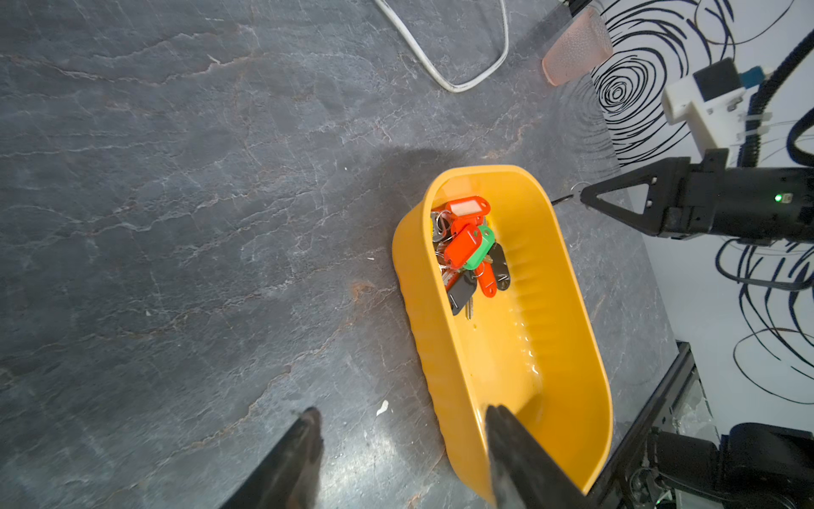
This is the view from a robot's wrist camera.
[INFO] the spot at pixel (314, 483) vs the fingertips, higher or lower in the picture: lower
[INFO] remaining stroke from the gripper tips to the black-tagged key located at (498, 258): 20.2cm
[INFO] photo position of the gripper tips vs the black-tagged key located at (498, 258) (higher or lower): lower
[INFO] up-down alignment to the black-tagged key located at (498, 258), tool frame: down by 4.8cm
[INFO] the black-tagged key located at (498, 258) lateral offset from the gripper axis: right by 9.8cm
